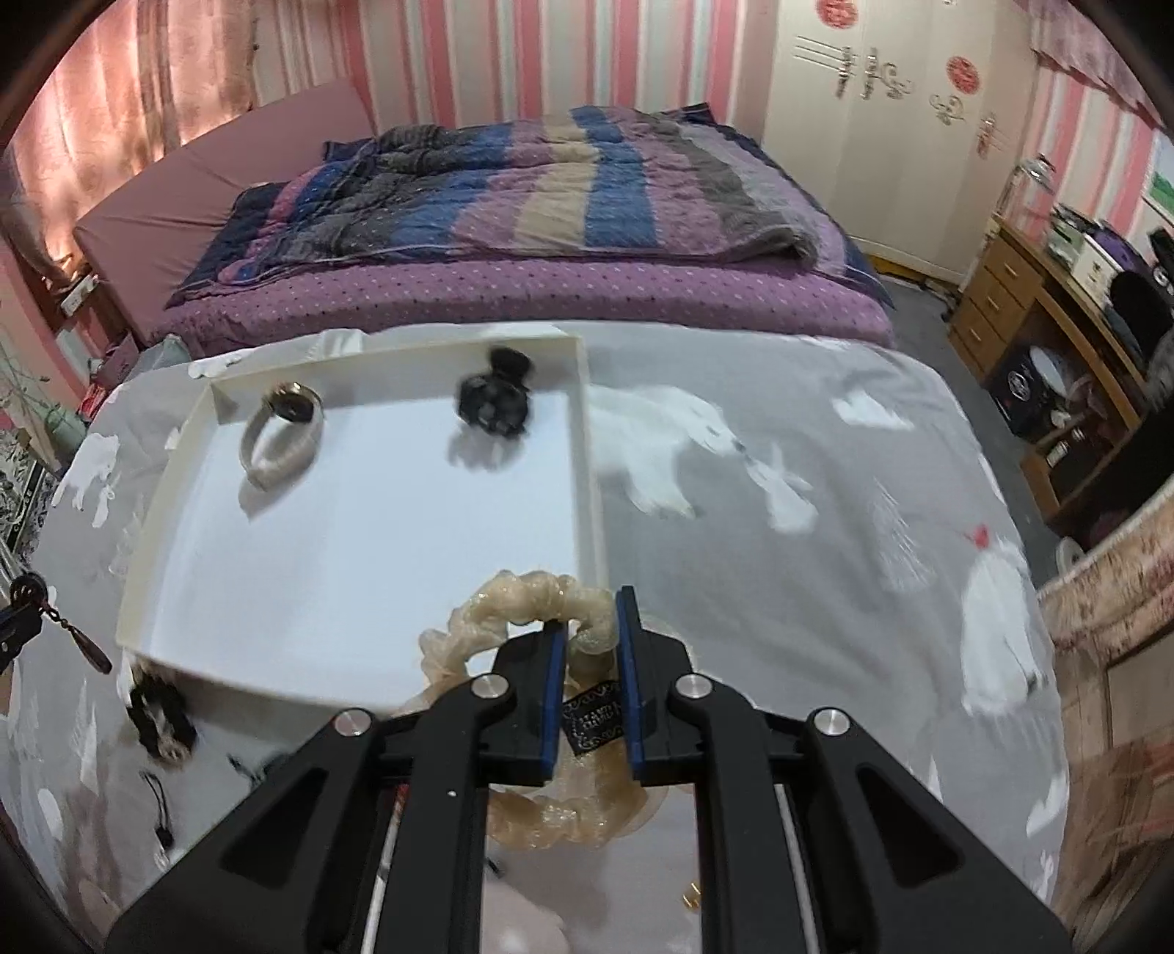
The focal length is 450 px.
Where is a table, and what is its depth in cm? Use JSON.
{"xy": [843, 557], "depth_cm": 24.3}
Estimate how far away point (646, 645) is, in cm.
9.3
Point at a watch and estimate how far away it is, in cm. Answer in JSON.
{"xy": [282, 436], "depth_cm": 29.2}
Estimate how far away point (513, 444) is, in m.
0.288
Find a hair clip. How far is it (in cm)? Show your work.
Pixel: (491, 404)
Endpoints: (491, 435), (496, 346)
Size in the image = √((496 − 491)² + (435 − 346)²) = 89 px
Actual size ≈ 5.8 cm
Distance from the camera = focal length × actual size / size in the image = 450 × 5.8 / 89 = 29.3 cm
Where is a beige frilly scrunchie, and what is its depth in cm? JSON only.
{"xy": [513, 601], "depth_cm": 10.0}
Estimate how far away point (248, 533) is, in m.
0.245
